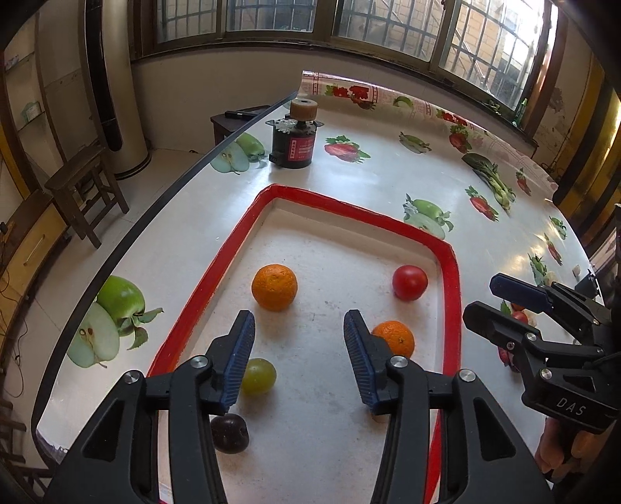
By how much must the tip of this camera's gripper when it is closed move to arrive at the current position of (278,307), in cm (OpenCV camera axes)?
(-1.4, 0.5, 4.5)

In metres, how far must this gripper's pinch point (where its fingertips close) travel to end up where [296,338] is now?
0.053

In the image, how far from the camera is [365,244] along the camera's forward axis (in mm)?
237

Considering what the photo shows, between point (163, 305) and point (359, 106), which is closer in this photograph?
point (163, 305)

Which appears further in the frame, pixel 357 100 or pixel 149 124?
pixel 149 124

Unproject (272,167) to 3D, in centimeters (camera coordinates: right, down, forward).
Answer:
(-3.5, -11.8, 30.8)

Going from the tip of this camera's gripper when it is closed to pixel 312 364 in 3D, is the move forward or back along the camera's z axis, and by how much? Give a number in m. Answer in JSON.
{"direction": "forward", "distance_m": 0.033}

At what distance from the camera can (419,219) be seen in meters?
0.278

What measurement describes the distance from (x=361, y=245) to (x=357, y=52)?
122.0cm

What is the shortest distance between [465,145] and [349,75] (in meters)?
0.857

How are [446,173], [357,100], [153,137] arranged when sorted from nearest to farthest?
1. [446,173]
2. [357,100]
3. [153,137]

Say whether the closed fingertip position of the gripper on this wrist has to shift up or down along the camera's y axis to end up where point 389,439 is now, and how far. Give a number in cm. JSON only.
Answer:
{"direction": "down", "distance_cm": 1.7}

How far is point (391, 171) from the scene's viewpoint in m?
0.339

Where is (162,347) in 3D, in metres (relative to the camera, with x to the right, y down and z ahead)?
(-0.087, 0.060, 0.128)

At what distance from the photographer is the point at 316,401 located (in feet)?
0.480

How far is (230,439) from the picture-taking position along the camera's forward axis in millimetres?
107

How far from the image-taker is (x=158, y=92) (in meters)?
1.238

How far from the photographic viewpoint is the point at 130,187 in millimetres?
1372

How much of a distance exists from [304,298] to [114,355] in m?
0.170

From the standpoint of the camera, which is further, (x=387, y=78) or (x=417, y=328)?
(x=387, y=78)

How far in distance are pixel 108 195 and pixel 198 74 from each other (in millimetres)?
1002

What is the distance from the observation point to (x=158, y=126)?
1.487m

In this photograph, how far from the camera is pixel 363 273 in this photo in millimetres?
216

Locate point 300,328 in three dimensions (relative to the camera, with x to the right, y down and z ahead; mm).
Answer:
(2, 58, 180)

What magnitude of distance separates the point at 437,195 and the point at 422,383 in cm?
34.0

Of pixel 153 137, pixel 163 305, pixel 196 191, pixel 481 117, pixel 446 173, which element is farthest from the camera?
pixel 153 137

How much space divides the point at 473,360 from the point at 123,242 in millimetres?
367
